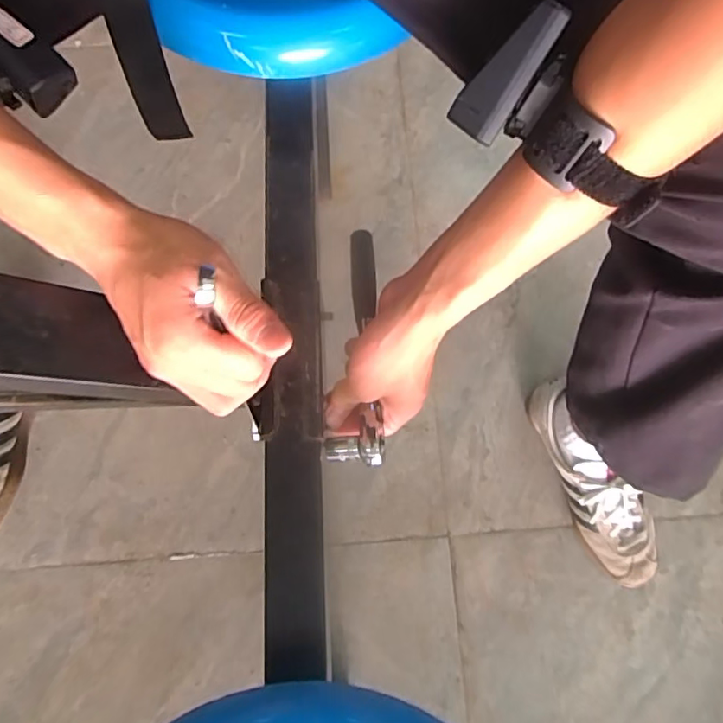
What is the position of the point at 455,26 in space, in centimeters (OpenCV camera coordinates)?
(5.6, -20.2, 32.2)

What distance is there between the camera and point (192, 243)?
27.8 centimetres

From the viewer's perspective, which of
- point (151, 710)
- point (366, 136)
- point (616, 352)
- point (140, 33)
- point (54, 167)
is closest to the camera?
point (54, 167)

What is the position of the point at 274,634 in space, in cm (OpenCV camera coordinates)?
(-5.6, 17.7, 34.7)

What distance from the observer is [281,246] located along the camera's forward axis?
41.1 cm

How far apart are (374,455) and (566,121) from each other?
24.3 centimetres

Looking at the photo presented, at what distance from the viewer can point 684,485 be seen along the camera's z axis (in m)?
0.515

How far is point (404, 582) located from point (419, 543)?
5.3cm

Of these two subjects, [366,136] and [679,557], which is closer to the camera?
[679,557]

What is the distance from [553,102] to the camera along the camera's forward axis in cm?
26.2

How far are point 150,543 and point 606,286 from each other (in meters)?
0.613

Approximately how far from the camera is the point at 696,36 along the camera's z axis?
21.5 cm

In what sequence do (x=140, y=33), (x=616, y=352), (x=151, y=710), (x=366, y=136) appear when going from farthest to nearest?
1. (x=366, y=136)
2. (x=151, y=710)
3. (x=616, y=352)
4. (x=140, y=33)

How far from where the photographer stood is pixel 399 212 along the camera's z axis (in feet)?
2.656

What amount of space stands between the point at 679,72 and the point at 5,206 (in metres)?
0.321

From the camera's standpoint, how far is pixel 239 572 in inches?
26.93

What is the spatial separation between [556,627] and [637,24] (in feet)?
2.233

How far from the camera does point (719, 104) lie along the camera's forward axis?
0.228 metres

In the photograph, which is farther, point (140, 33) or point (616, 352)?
point (616, 352)

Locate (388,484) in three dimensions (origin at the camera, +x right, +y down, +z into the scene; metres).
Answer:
(0.037, 0.166, 0.722)

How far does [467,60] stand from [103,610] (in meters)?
0.726

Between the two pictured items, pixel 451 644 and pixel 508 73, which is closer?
pixel 508 73

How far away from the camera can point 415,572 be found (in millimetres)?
699
